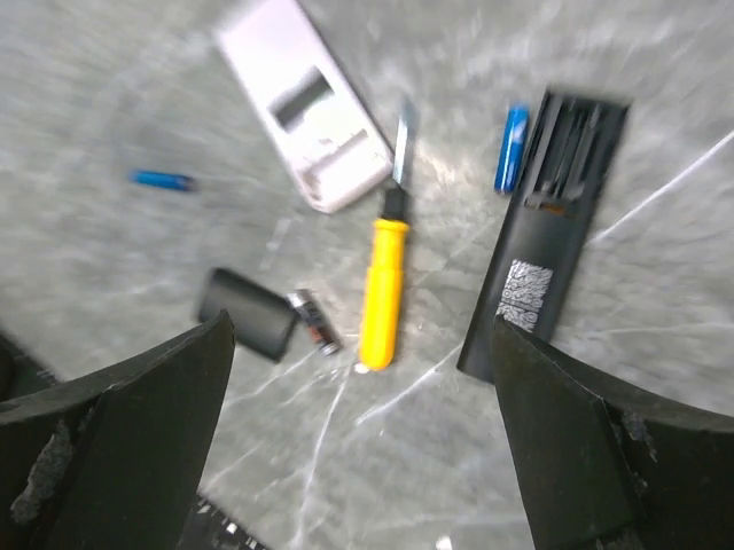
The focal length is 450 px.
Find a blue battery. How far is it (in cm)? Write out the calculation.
Pixel: (516, 128)
Edges: (504, 194), (520, 104)
Span in the image = sqrt((520 - 504)^2 + (194 - 104)^2) = 91 px
True span: about 4.6 cm
Distance from the camera = focal length * true span / span in the image = 450 * 4.6 / 91 = 22.7 cm
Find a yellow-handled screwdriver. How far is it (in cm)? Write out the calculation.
Pixel: (383, 289)
Edges: (374, 369), (404, 101)
Span in the image = sqrt((404 - 374)^2 + (369 - 101)^2) = 270 px
True span: about 15.0 cm
Distance from the camera = focal length * true span / span in the image = 450 * 15.0 / 270 = 25.0 cm
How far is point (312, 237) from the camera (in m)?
0.27
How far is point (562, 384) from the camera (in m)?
0.09
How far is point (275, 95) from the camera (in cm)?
25.9
